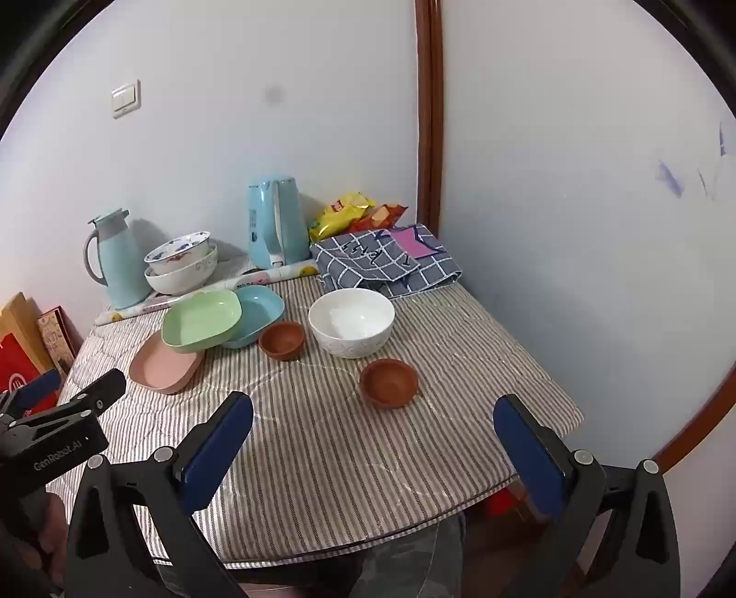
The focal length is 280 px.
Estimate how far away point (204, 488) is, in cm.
6.4
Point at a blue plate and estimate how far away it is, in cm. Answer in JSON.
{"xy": [261, 306], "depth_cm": 50.0}
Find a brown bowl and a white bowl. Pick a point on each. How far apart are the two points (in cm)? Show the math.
Brown bowl: at (389, 382), depth ~ 35.8 cm
White bowl: at (351, 322), depth ~ 44.1 cm
Offset across the image ~ 9.4 cm
Depth offset = 44.1 - 35.8 = 8.3 cm
Straight-line distance = sqrt(offset across the image**2 + depth offset**2) = sqrt(9.4**2 + 8.3**2) = 12.5 cm
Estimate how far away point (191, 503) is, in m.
0.055
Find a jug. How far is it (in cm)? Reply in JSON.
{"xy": [279, 239], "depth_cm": 56.3}
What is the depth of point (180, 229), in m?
0.599
